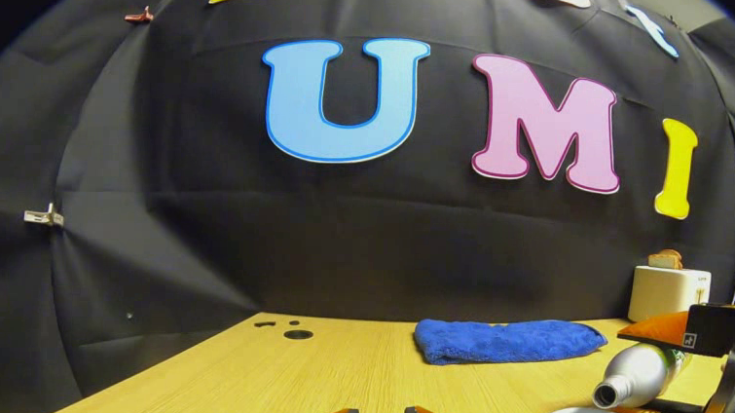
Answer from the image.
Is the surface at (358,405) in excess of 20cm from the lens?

Yes

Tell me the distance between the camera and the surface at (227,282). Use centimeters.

62.5

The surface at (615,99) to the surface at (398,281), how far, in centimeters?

76.1

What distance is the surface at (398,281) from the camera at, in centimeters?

61.0

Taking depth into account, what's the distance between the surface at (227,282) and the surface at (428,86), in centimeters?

64.5

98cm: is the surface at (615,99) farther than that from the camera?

No

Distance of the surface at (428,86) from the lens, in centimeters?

59.3

